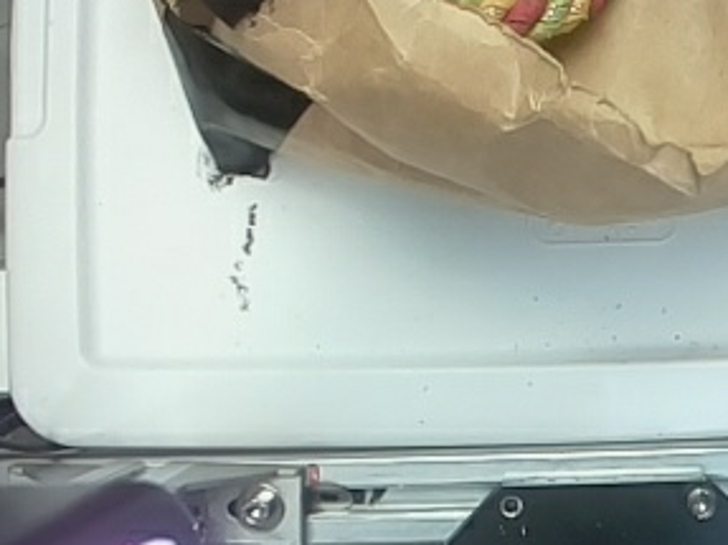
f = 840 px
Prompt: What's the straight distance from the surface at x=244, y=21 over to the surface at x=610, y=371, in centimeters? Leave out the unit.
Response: 16.4

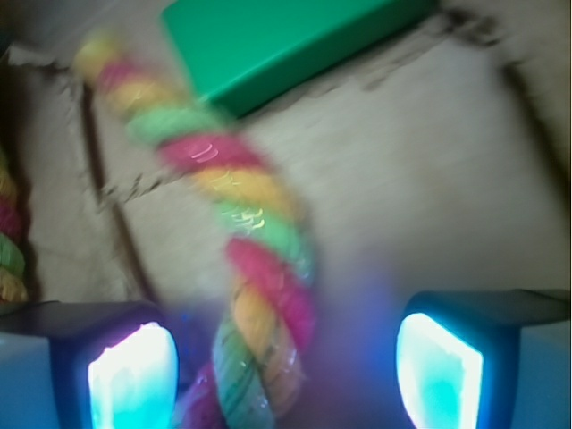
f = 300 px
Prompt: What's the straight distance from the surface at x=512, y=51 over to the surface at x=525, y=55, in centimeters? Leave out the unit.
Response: 0.3

